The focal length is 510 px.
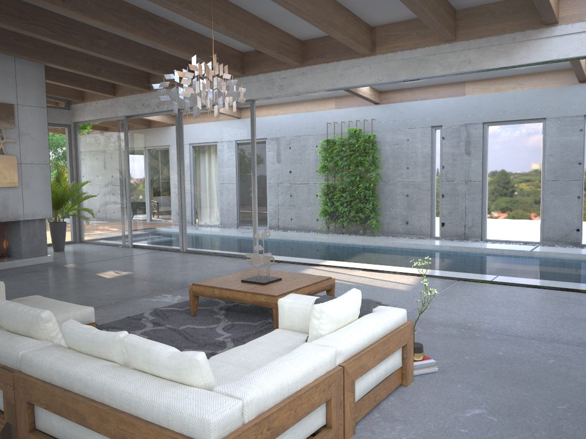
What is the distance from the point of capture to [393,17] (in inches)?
267

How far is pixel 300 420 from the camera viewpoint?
2.36 m

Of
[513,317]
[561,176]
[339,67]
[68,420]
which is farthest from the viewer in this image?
[561,176]

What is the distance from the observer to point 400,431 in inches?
110

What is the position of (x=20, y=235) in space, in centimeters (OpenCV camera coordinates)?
(-461, 27, 860)

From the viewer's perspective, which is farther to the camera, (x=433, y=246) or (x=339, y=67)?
(x=433, y=246)

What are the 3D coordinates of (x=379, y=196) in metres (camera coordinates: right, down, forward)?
(2.02, -0.53, 11.83)

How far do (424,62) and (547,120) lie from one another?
4395mm

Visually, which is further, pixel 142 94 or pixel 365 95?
pixel 365 95

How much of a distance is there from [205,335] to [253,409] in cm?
254

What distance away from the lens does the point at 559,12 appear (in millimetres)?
5832

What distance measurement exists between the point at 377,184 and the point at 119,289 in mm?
7067

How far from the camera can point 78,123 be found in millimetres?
11352

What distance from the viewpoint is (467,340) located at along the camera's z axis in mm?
4298

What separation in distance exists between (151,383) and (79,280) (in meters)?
5.59

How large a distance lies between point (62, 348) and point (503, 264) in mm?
7340

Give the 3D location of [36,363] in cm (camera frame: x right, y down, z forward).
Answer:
(-128, 72, 254)

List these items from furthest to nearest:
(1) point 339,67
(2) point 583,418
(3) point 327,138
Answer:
(3) point 327,138, (1) point 339,67, (2) point 583,418

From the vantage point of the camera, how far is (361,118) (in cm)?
1205

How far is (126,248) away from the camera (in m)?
10.5

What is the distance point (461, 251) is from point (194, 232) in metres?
5.13

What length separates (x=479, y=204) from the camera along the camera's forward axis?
10656 mm
